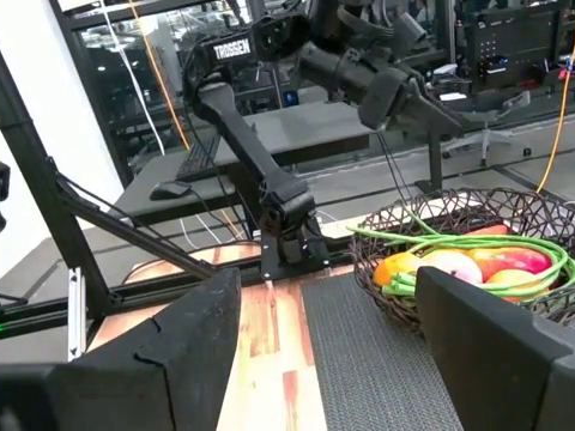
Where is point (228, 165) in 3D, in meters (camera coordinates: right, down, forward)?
(-0.153, -0.129, 1.016)

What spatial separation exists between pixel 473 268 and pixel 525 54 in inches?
82.45

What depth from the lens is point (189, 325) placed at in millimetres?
71

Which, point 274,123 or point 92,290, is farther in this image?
point 274,123

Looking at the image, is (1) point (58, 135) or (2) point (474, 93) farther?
(1) point (58, 135)

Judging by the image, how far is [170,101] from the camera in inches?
140.52

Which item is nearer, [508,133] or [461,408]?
[461,408]

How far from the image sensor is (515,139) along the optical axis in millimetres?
3484

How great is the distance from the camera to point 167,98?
3.53 meters

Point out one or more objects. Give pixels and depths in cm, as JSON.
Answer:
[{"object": "basket", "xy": [482, 256], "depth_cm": 52.6}]

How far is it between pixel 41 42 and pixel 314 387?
366.6cm

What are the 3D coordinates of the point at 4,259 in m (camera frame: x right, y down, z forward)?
(-2.266, 0.350, 3.132)

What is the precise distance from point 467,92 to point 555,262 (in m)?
1.97

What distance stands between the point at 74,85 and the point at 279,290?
3.54m

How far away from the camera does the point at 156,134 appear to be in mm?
3631

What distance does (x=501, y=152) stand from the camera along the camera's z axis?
3.37m

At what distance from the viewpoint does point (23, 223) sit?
331.5cm

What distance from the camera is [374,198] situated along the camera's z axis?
9.827 feet
